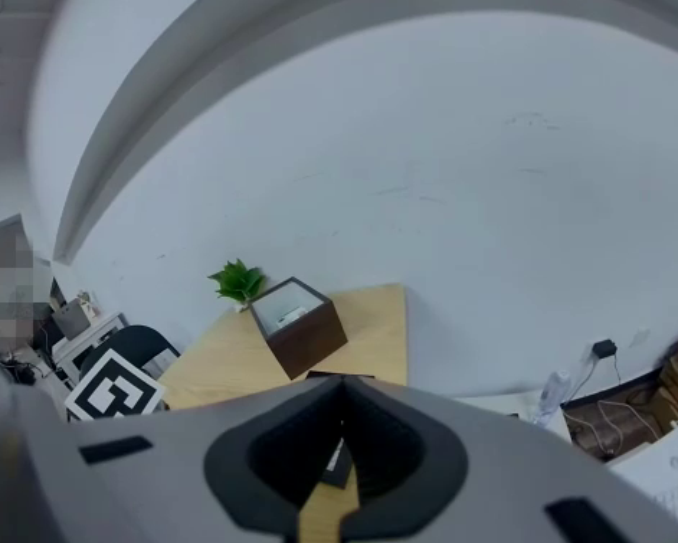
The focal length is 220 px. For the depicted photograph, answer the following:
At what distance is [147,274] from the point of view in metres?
0.883

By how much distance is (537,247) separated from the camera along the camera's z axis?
0.403 metres

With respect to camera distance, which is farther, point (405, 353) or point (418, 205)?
point (418, 205)

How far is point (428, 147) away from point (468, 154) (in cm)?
8.5

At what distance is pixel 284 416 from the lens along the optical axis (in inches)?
2.63

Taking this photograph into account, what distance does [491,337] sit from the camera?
53.1cm

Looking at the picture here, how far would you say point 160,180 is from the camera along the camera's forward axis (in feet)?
2.018

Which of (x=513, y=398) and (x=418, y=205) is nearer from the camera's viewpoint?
(x=418, y=205)

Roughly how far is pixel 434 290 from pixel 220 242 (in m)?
0.650

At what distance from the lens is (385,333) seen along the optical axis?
15.56 inches

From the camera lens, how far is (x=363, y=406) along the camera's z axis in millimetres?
84

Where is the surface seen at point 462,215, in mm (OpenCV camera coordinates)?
(271, -123, 431)

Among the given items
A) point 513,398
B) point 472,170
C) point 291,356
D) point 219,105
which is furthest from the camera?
point 513,398

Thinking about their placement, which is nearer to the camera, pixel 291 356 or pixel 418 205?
pixel 291 356

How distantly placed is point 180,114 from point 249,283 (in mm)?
572

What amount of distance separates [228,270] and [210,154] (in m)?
0.346

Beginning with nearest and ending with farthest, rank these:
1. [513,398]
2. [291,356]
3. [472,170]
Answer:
[291,356] < [472,170] < [513,398]

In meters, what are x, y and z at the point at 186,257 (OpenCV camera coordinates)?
(-0.582, -0.054, 0.732)

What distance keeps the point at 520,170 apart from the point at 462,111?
172mm

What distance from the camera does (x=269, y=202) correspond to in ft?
1.785

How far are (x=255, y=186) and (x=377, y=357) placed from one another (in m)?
0.504

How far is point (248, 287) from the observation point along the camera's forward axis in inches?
25.35

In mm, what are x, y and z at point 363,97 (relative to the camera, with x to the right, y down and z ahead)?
(50, -364, 381)
